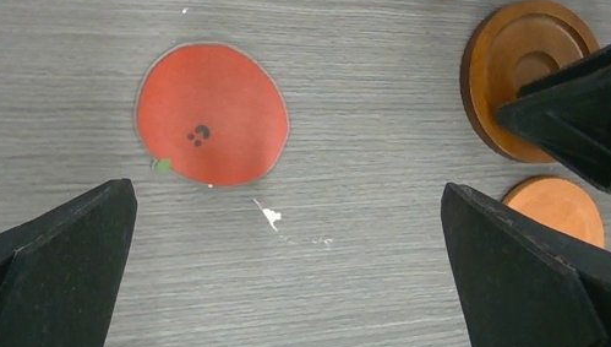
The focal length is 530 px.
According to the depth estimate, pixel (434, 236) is 14 inches from the camera.
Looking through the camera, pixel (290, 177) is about 12 inches away.
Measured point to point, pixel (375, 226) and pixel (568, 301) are 10 inches apart.
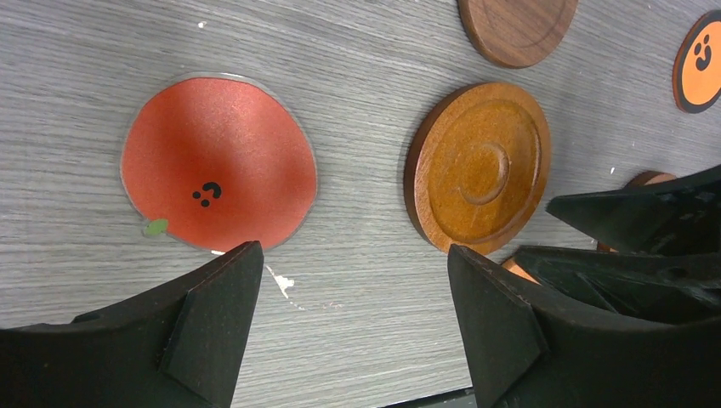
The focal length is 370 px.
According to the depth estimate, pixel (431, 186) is 8 inches from the camera.
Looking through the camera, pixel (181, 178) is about 6 inches away.
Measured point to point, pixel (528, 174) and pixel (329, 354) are 7 inches apart.
